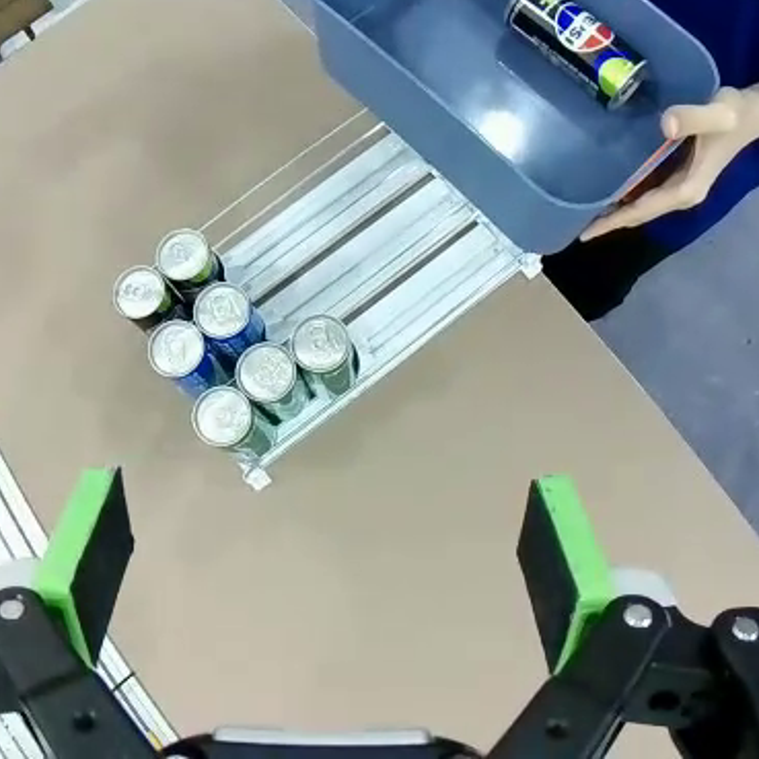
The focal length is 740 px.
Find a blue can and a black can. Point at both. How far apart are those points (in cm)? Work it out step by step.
Blue can: pixel (225, 315), depth ≈ 64.6 cm
Black can: pixel (576, 40), depth ≈ 52.7 cm
Difference in the image plane ≈ 35.4 cm
Depth difference = 64.6 - 52.7 = 11.9 cm
Total distance = √(difference in the image plane² + depth difference²) = √(35.4² + 11.9²) = 37.3 cm
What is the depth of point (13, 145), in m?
0.91
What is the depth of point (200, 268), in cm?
68.3
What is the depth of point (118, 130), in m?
0.90
